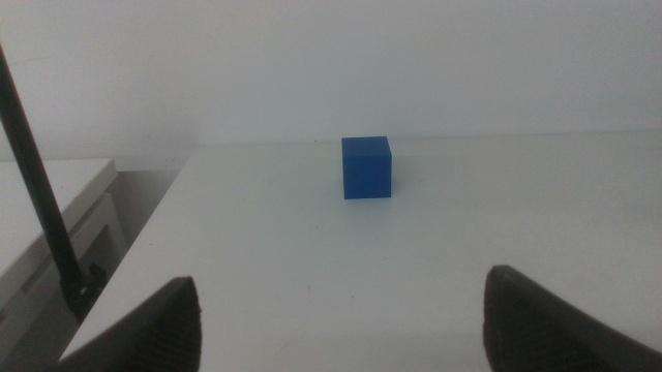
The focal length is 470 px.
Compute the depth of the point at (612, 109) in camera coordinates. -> 60.1 centimetres
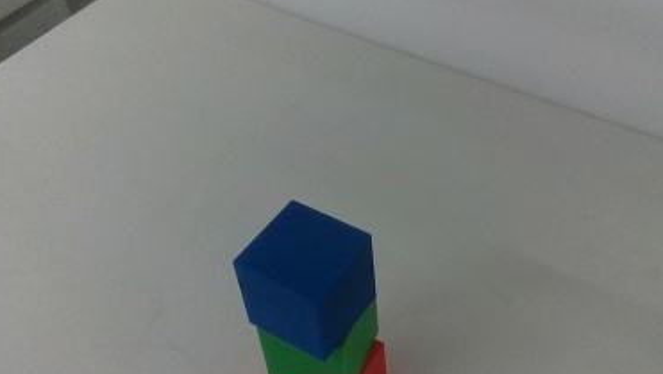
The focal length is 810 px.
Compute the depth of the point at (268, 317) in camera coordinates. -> 40.1 centimetres
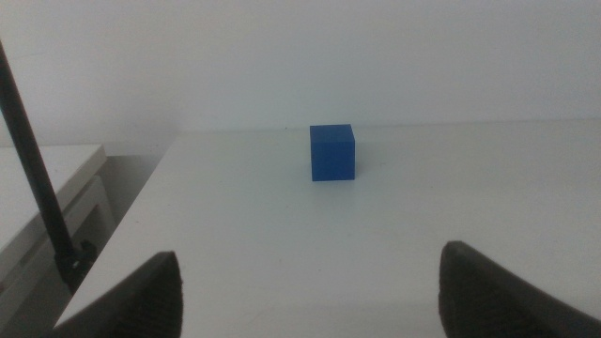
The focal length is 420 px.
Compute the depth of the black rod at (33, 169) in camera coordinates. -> 45.1 centimetres
